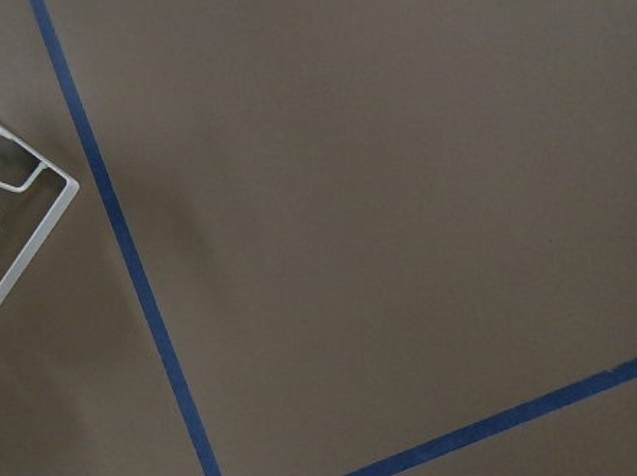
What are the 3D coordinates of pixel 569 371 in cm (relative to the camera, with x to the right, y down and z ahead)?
(14.1, 7.5, 38.3)

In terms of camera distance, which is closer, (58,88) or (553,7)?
(553,7)

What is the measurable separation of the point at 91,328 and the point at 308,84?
8.25 inches

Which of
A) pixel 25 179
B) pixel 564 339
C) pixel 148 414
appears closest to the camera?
pixel 564 339

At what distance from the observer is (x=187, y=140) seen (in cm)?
43.6

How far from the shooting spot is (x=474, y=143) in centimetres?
40.8

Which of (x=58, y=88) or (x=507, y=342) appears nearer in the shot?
(x=507, y=342)

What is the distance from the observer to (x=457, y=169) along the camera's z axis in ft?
1.338

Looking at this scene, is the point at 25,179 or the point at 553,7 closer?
the point at 553,7

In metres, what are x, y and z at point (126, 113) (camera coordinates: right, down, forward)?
(-0.128, -0.083, 0.445)

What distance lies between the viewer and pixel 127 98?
17.56 inches

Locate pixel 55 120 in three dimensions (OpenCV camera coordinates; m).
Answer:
(-0.179, -0.080, 0.452)

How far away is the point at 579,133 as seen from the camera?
401 mm

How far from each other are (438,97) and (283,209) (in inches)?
4.60

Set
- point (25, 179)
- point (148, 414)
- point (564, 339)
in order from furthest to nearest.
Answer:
point (25, 179) > point (148, 414) > point (564, 339)

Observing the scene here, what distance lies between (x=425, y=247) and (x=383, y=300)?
1.59 inches

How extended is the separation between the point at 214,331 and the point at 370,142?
0.499 ft

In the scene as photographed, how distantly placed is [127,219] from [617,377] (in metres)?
0.308

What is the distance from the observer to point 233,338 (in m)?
0.413

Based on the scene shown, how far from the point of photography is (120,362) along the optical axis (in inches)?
16.56

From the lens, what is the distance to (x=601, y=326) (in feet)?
1.259

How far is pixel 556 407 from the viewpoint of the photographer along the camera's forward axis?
1.249 ft

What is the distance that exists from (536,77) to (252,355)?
0.240 meters
